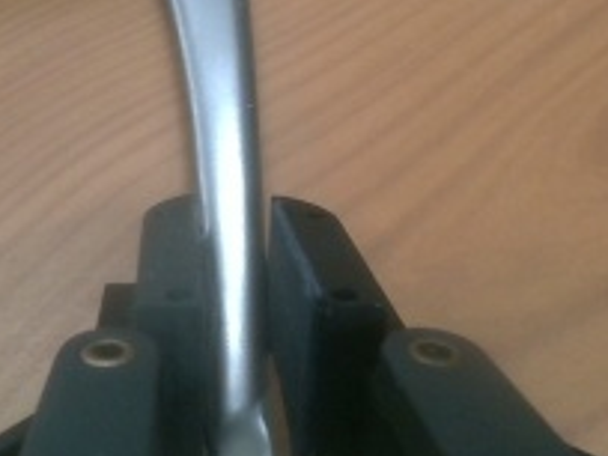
Guess how far the silver handle located at column 222, row 108 is from the lens. Tell me briefly.
Answer:
It's about 106 mm away.
What's the range from the camera to pixel column 362, row 76? Tell me briefly.
Answer:
It's about 136 mm away.
Between pixel column 490, row 55 and pixel column 391, row 284, which is at greater depth? Tell me briefly.
Answer:
pixel column 490, row 55
Estimate depth: pixel column 171, row 275. Tell me briefly.
Answer:
I'd say 79 mm.
